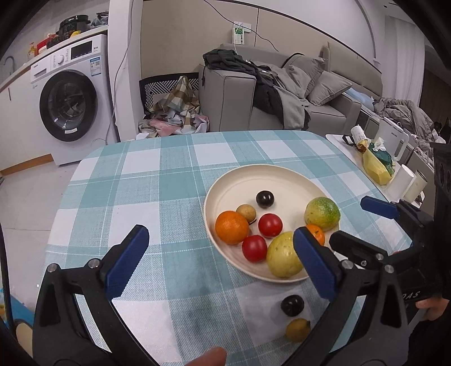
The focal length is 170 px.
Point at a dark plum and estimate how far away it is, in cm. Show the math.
Pixel: (265, 199)
Opposite edges: (257, 203), (273, 195)
Size in the image = √((273 - 257)² + (203 - 195)²) = 18 px
True size ≈ 2.6 cm
Depth = focal length · true size / size in the image = 170 · 2.6 / 18 = 24.6 cm
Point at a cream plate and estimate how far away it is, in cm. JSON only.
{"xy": [240, 177], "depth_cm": 27.9}
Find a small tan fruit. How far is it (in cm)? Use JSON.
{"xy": [246, 212], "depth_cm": 21.2}
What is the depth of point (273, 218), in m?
0.200
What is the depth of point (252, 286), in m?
0.164
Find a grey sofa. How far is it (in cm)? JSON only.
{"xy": [231, 99], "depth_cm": 85.3}
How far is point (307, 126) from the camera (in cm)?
107.7
